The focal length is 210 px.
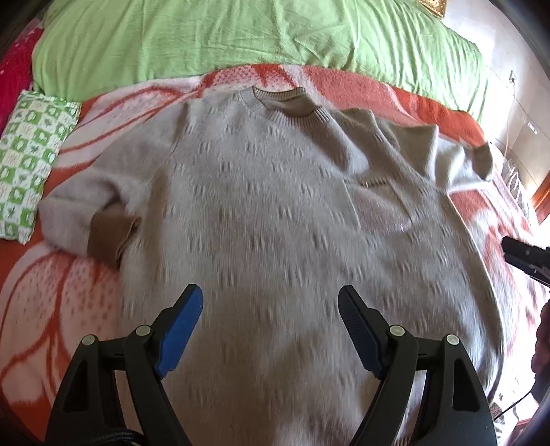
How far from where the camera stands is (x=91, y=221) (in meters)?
0.197

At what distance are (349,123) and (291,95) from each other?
0.395 feet

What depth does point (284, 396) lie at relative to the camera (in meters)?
0.141

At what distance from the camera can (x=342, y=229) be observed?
0.256m

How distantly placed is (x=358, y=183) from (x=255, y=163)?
0.528 ft

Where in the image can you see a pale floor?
(516, 113)

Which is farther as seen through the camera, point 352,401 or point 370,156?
point 370,156

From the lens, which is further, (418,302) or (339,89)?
(339,89)

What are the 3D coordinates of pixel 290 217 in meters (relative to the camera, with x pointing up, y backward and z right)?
(0.007, -0.255, 0.018)

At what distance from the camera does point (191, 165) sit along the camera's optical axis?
11.13 inches

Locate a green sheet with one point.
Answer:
[257, 33]

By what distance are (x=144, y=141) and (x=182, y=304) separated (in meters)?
0.321

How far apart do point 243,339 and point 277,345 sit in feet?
0.104

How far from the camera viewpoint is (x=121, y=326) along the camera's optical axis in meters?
0.157

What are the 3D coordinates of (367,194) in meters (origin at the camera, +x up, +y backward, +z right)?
(0.043, -0.295, 0.136)

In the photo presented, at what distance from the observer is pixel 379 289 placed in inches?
8.42

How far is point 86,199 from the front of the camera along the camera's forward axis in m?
0.220

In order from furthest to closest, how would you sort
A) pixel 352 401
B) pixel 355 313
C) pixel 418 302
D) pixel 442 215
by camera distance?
pixel 442 215
pixel 418 302
pixel 352 401
pixel 355 313

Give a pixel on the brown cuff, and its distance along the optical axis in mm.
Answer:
(109, 233), 199 mm

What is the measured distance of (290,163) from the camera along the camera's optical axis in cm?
30.5

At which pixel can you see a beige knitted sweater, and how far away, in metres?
[275,205], 0.261 metres
